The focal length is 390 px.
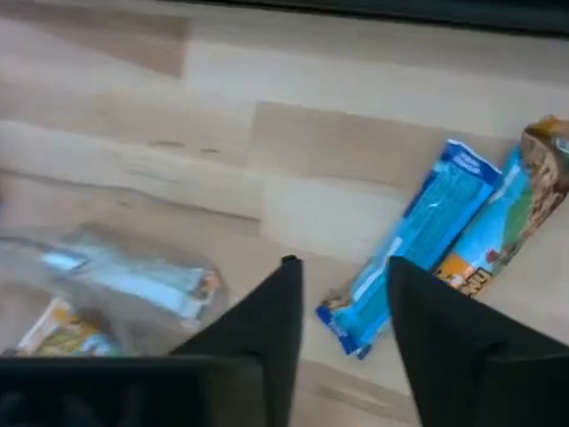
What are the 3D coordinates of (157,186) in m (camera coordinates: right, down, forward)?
(-0.088, -0.019, 0.278)

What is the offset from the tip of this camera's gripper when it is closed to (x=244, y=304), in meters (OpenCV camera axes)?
(-0.027, 0.000, -0.032)

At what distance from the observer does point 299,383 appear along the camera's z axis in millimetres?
260

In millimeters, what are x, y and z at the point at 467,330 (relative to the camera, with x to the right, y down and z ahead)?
(32, 20, 64)

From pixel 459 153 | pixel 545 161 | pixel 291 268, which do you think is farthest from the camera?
pixel 459 153

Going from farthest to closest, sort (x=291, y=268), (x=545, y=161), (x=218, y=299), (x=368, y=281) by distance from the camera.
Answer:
(x=218, y=299) → (x=368, y=281) → (x=545, y=161) → (x=291, y=268)

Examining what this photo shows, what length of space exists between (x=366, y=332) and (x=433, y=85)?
0.14 m

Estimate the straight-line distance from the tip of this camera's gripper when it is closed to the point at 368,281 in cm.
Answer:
11.2

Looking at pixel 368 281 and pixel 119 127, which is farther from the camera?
pixel 119 127

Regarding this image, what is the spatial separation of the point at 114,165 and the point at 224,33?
0.12 m

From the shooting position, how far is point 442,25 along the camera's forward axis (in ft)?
0.65

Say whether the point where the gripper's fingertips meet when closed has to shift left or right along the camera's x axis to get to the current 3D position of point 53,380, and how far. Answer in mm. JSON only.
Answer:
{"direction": "left", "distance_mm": 40}

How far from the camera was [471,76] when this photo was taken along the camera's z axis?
19.7 cm

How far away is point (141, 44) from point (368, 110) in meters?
0.16

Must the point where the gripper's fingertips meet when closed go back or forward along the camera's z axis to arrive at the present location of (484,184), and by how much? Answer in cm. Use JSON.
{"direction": "forward", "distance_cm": 8.1}

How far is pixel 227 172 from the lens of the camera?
257 mm

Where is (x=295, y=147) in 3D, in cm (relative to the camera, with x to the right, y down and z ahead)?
(0.7, -4.0, 23.8)

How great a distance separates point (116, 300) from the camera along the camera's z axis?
12.00 inches

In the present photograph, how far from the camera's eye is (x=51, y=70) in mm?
296

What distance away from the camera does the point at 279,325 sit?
2.67 inches

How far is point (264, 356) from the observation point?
0.190 ft

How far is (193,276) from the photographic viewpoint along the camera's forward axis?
26.1 centimetres

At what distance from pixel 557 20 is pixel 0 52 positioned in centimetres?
37.4

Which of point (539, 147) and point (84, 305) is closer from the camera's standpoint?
point (539, 147)

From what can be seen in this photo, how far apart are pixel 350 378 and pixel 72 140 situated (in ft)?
0.86

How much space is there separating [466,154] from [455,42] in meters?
0.06

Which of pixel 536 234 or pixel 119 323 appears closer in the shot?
pixel 536 234
